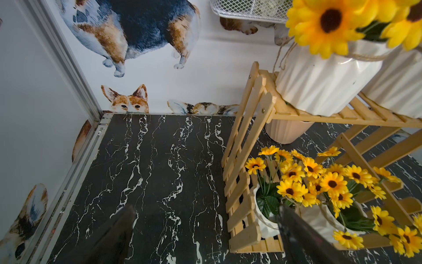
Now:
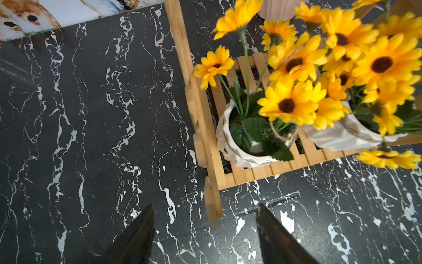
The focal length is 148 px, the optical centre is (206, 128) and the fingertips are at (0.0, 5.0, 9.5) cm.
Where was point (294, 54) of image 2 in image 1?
[292, 169]
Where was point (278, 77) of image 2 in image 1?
[285, 177]
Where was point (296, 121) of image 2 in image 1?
[294, 199]
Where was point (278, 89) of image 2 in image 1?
[286, 183]
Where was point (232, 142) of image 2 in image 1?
[258, 209]
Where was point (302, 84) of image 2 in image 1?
[296, 183]
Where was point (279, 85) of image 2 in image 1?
[286, 181]
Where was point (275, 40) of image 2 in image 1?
[282, 158]
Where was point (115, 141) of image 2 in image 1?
[167, 193]
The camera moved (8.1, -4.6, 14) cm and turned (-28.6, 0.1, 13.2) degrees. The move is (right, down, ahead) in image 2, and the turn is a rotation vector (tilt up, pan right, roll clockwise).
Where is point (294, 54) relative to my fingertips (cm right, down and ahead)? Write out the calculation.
In image 1: (292, 169)
Lens distortion: small, but non-square pixels can throw off triangulation
Depth by eye ≈ 10.3 cm
Right of the camera ≈ 6.1 cm
Down from the camera ≈ -4.9 cm
Offset = (right, down, depth) - fingertips = (6.1, -4.9, 10.3) - (0.0, 5.0, 9.5) = (6.1, -9.9, 0.8) cm
Between the fingers? no
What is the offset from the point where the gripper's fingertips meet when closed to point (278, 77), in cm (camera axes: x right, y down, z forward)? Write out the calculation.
In image 1: (285, 177)
Lens distortion: small
With the camera's turn undone = (285, 177) rotated by (28.6, -0.1, -13.2) degrees = (285, 83)
Shift in x = 285 - 278 = 7 px, too small to triangulate
Depth by eye ≈ 10.5 cm
Right of the camera = (x - centre x) * depth / focal length = (278 - 206) * 10.5 / 148 = 5.1 cm
Down from the camera = (y - centre y) * depth / focal length = (77 - 128) * 10.5 / 148 = -3.6 cm
Offset = (right, down, depth) - fingertips = (5.1, -3.6, 10.5) - (0.0, 5.0, 9.5) = (5.1, -8.6, 1.0) cm
Between the fingers? no
